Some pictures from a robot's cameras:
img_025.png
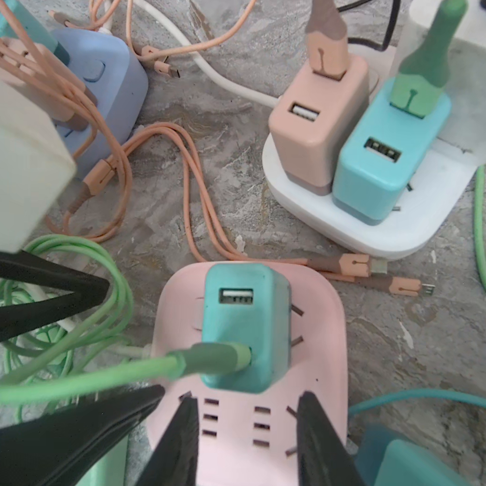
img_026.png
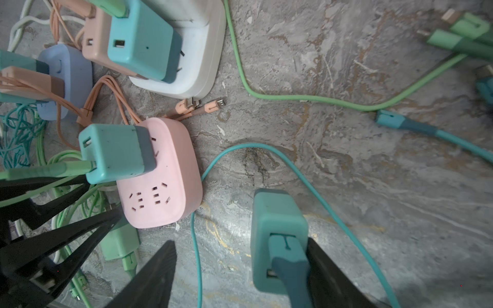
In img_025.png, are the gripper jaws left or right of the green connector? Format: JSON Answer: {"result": "left"}
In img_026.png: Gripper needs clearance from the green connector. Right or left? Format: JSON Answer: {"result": "right"}
